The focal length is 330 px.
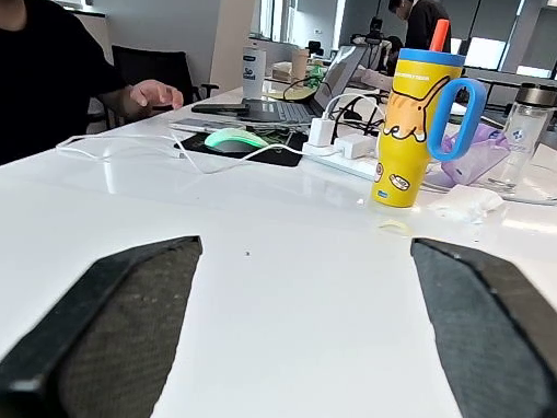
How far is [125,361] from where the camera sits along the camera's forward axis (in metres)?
0.06

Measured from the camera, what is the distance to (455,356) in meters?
0.07

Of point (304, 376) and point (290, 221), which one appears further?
point (290, 221)

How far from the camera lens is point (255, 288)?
0.944ft

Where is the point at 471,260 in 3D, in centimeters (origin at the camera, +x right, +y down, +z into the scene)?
(4.1, 1.1, 6.7)

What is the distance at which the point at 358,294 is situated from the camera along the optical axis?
29.2 cm

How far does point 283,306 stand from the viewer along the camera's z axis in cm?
26.9

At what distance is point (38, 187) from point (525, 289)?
0.50m

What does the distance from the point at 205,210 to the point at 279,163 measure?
23.6 cm

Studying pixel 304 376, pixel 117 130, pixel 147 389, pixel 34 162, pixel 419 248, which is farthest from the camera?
pixel 117 130

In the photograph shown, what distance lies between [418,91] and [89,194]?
1.407ft

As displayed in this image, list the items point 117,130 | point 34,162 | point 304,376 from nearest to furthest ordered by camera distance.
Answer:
point 304,376
point 34,162
point 117,130

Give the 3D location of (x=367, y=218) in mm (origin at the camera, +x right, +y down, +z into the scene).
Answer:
(121, 13, 443)

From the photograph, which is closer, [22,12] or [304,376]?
[304,376]

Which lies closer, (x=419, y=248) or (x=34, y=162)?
(x=419, y=248)

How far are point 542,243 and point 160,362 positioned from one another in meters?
0.51

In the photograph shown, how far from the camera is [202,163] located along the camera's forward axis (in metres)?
0.57

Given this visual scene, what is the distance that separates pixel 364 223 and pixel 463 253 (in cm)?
36.0

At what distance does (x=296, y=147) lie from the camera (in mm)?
709

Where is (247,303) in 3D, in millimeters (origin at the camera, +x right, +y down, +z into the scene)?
(-25, 78, 269)

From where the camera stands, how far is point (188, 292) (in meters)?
0.09

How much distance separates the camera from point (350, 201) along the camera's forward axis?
48.6 cm

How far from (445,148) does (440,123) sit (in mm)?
36
